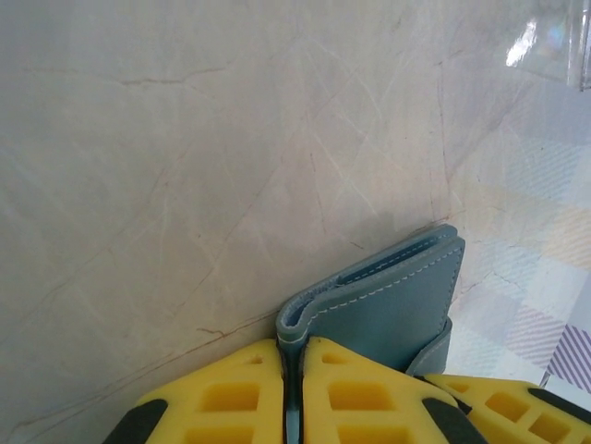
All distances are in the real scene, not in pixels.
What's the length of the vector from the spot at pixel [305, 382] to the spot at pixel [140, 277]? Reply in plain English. Going straight from the spot at pixel [305, 382] to the spot at pixel [140, 277] covers 3.6 centimeters.
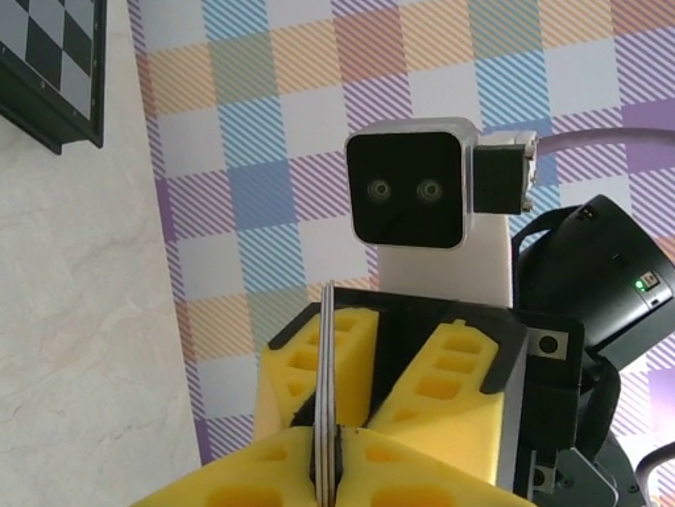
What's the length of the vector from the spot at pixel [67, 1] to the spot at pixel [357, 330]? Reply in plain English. Going straight from the spot at pixel [67, 1] to the spot at pixel [357, 330] covers 42.5 centimeters.
